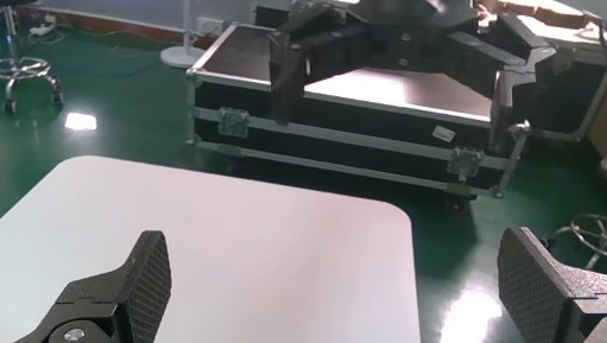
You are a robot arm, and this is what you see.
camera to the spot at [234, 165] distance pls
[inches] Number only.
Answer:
83.9
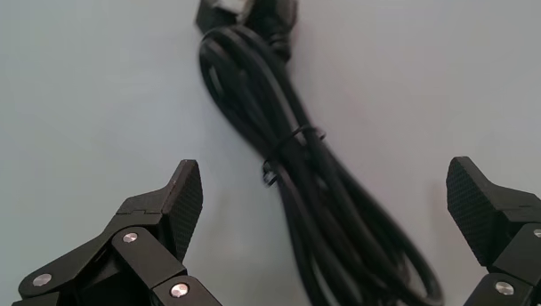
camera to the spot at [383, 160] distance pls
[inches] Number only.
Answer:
9.0
